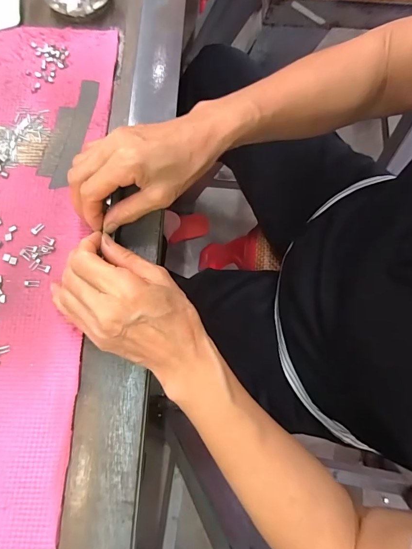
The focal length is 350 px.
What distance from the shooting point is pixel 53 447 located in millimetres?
289

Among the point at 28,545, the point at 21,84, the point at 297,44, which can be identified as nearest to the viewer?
the point at 28,545

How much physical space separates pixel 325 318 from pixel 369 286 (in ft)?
0.263

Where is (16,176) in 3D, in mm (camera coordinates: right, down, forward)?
(-189, -98, 312)

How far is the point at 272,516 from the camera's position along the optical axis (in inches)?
11.16

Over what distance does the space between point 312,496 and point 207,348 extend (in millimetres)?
124

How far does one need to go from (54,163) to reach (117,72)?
0.425 ft

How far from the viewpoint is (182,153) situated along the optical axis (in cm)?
25.5

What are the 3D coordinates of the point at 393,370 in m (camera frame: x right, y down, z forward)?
(0.126, 0.064, 0.270)

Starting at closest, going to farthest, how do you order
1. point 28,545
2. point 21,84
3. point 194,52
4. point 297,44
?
point 28,545 → point 21,84 → point 297,44 → point 194,52

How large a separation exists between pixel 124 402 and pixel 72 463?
6.4 cm

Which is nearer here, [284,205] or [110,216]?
[110,216]

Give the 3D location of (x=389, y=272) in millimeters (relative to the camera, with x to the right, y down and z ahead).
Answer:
(134, -4, 285)

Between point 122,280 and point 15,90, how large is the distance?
25.4 cm

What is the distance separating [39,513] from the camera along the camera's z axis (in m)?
0.280

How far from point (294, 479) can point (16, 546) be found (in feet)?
0.719

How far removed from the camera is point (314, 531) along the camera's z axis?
0.912 ft

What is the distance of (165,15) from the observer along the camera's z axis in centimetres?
36.2

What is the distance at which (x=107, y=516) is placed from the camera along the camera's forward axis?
0.297 m

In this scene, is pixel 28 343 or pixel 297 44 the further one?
pixel 297 44

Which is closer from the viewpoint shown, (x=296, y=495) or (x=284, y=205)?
(x=296, y=495)

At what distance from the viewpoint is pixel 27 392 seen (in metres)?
0.292

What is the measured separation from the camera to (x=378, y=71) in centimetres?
31.6
